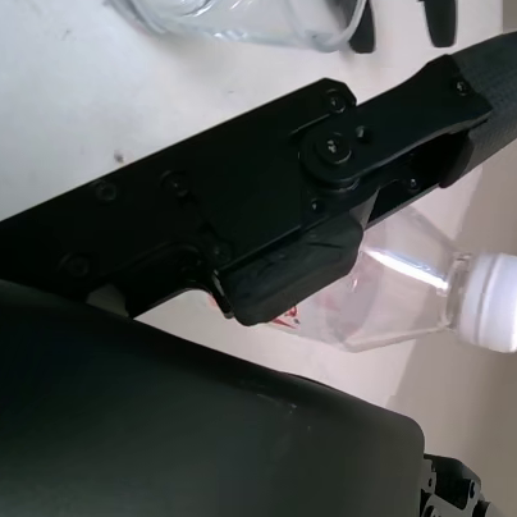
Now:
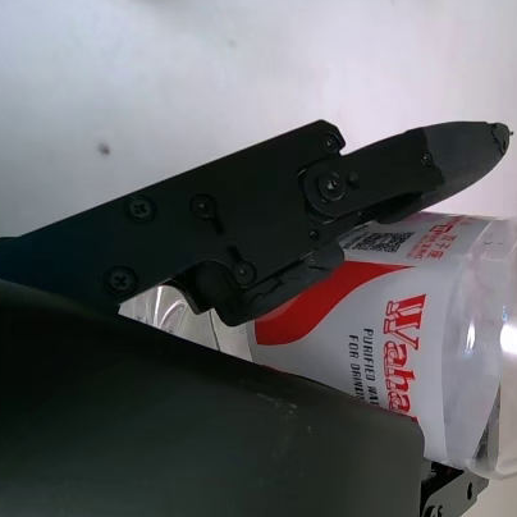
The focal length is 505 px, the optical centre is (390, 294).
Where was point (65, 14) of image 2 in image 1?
[114, 54]
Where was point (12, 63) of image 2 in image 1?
[70, 82]
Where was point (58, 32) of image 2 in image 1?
[106, 66]
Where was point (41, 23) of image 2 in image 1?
[96, 58]
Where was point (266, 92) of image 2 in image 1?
hidden
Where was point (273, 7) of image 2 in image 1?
[262, 72]
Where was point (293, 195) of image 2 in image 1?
moved
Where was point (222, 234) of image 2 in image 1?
moved
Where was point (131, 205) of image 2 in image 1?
on the gripper
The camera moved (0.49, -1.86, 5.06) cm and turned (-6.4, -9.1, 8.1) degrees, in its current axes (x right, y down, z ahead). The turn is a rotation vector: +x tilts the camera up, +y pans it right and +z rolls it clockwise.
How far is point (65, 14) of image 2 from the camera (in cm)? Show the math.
Match in image 1: (114, 54)
Lens distortion: small
Corrected for the turn = (114, 54) rotated by (6.4, 9.1, -8.1) degrees = (165, 39)
Shift in x = 165 - 65 = 100 px
Pixels from centre = 165 - 390 = -225 px
Depth = (focal length × move right - pixels from centre × move ahead) / shift = (505 × 0.49 - (-225) × 5.06) / 100 = (247.45 - (-1138.5)) / 100 = 1385.95 / 100 = 13.9 cm
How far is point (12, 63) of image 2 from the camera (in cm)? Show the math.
Match in image 1: (70, 82)
Lens distortion: too large to triangulate
Depth ≈ 13.0 cm
